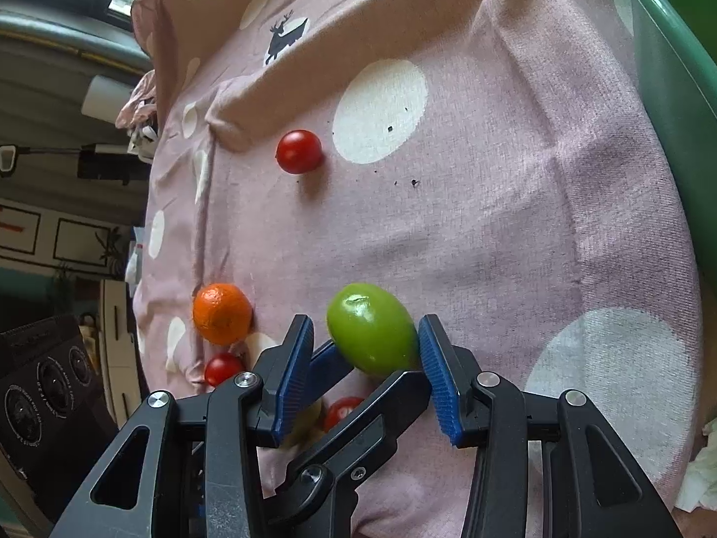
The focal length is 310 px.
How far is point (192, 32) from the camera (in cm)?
38.8
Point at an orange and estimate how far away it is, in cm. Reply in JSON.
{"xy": [222, 309], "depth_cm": 18.0}
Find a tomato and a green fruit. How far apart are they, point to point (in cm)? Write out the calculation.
Tomato: at (299, 153), depth ~ 17.2 cm
Green fruit: at (373, 331), depth ~ 10.6 cm
Gap in the image plane ~ 9.5 cm
Depth gap = 17.2 - 10.6 = 6.6 cm
Total distance = sqrt(gap in the image plane**2 + depth gap**2) = sqrt(9.5**2 + 6.6**2) = 11.6 cm
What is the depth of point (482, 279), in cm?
11.3
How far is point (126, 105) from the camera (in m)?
0.495
